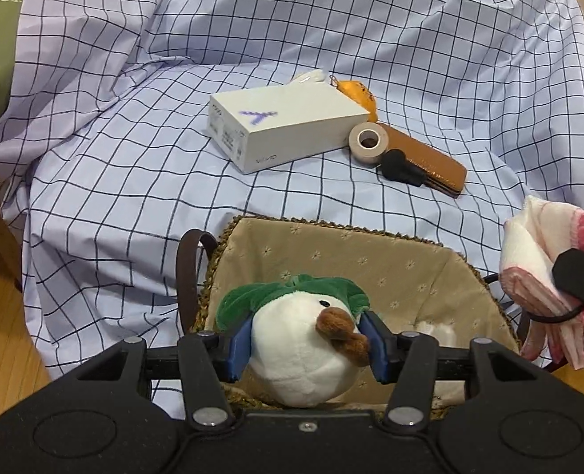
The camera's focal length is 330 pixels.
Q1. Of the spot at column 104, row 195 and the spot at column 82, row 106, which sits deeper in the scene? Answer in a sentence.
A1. Of the spot at column 104, row 195 and the spot at column 82, row 106, the camera is farther from the spot at column 82, row 106.

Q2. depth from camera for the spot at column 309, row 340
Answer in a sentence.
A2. The estimated depth of the spot at column 309, row 340 from the camera is 11.5 centimeters.

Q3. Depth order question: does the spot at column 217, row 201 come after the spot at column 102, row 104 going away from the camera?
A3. No.

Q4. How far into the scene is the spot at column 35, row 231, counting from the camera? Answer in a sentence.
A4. The camera sees the spot at column 35, row 231 at a depth of 25.7 centimeters.

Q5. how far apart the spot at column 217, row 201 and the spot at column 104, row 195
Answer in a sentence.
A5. The distance from the spot at column 217, row 201 to the spot at column 104, row 195 is 12.0 centimeters.

